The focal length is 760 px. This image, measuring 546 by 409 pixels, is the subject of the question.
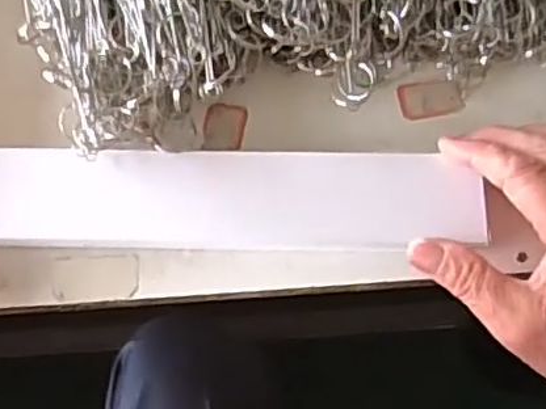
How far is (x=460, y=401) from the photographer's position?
3.261 ft

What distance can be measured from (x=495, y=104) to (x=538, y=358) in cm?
14.9

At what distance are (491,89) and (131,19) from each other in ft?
0.675

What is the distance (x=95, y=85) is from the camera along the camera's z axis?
1.306ft

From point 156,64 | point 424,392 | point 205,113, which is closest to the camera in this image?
point 156,64

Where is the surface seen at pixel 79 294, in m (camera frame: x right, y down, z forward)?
(-0.104, 0.048, 0.404)

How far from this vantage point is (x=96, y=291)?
40.4cm

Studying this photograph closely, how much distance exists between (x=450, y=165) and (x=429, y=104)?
0.053 meters

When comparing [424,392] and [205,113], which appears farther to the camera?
[424,392]

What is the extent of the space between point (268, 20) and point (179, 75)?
0.056 metres

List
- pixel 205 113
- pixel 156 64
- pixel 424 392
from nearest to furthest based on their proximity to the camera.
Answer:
pixel 156 64, pixel 205 113, pixel 424 392

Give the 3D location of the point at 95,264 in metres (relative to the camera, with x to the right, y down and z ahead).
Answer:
(-0.096, 0.032, 0.408)

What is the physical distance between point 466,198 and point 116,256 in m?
0.189

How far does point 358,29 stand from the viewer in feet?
1.333

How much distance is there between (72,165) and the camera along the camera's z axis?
40.8 cm

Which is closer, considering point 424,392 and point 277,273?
point 277,273

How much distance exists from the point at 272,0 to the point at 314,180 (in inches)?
3.83

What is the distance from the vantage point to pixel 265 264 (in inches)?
16.08

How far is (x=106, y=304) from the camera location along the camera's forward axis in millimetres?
404

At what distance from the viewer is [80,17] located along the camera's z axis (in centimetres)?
40.5

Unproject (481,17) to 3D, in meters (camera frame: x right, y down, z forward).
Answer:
(0.113, -0.102, 0.412)

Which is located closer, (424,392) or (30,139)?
(30,139)

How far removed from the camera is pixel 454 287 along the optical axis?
1.219 ft
